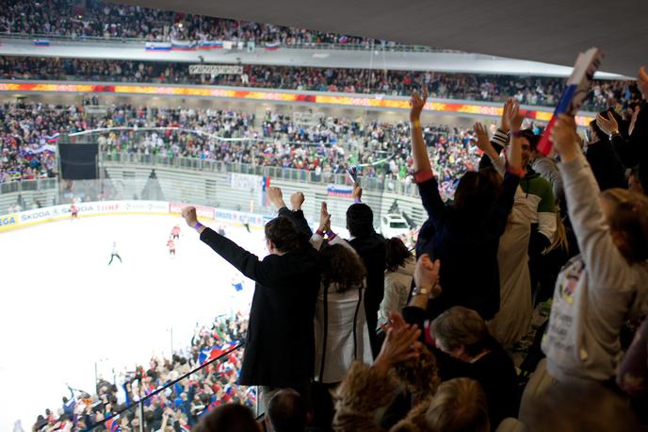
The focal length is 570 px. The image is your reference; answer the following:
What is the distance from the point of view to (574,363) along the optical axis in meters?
1.52

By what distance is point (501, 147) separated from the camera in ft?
9.10

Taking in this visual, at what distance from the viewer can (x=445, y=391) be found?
1.47m

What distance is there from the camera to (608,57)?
191 inches

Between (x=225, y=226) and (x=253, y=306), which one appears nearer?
(x=253, y=306)

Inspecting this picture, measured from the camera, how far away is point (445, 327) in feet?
5.69

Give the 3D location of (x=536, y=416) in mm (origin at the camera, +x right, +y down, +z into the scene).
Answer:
(405, 382, 1080)

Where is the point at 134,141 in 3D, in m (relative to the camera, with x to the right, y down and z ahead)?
(-8.12, -3.20, 24.20)

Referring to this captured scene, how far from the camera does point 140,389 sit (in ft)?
24.1

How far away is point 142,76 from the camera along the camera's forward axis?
2761cm

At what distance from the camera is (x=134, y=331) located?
11109 millimetres

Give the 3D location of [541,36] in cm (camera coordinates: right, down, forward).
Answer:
(148, -122, 386)

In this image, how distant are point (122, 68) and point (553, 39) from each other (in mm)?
27305

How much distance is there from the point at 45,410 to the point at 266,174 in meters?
11.1

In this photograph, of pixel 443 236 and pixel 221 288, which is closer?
pixel 443 236

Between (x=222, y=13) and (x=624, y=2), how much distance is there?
2204mm

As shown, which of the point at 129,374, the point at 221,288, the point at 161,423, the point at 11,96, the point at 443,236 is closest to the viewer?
the point at 443,236

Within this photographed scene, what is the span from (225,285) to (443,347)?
12.3 metres

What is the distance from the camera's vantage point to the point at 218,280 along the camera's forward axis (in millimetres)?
13922

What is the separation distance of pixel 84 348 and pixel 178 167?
10.1 metres

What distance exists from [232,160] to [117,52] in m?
8.29

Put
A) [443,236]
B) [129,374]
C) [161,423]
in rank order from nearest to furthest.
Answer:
1. [443,236]
2. [161,423]
3. [129,374]

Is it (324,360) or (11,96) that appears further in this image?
(11,96)
